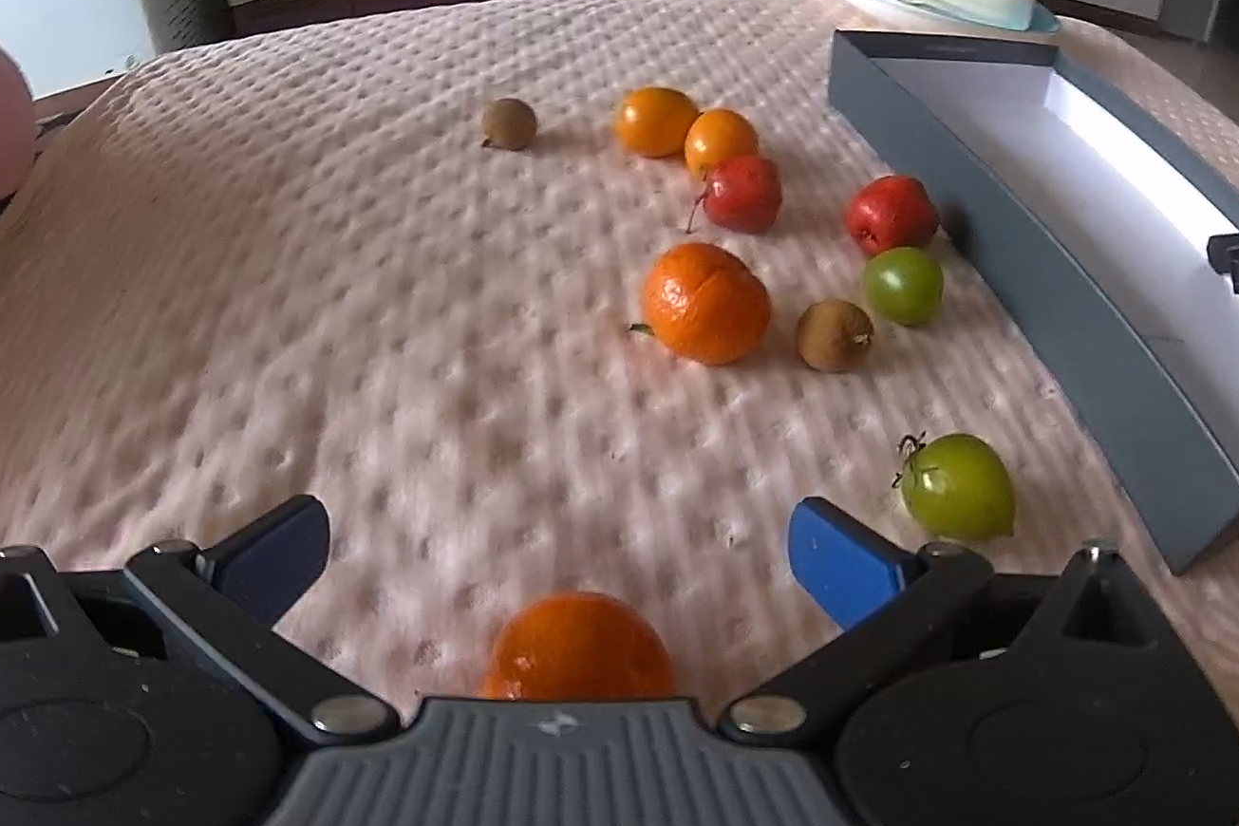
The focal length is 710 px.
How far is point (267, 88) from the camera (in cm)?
40.2
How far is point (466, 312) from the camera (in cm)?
24.2
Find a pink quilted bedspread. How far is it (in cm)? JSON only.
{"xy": [269, 275], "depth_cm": 26.4}
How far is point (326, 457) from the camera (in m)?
0.199
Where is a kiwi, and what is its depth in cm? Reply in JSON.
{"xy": [834, 336], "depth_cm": 20.5}
